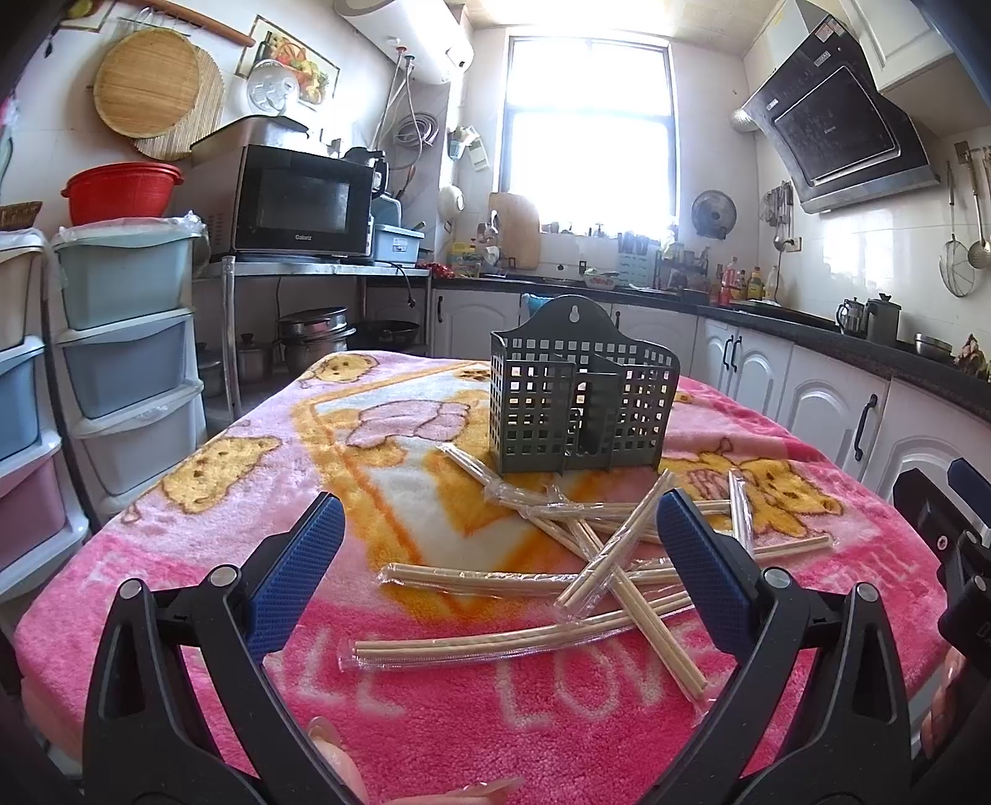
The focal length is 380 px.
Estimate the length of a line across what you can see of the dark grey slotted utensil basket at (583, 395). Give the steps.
Physical size ≈ 17.4 cm
Opposite edges: (584, 297), (584, 468)
Size in the image = 468 - 297 = 171 px
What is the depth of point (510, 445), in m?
0.336
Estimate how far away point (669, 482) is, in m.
0.317
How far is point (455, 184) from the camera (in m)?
2.053
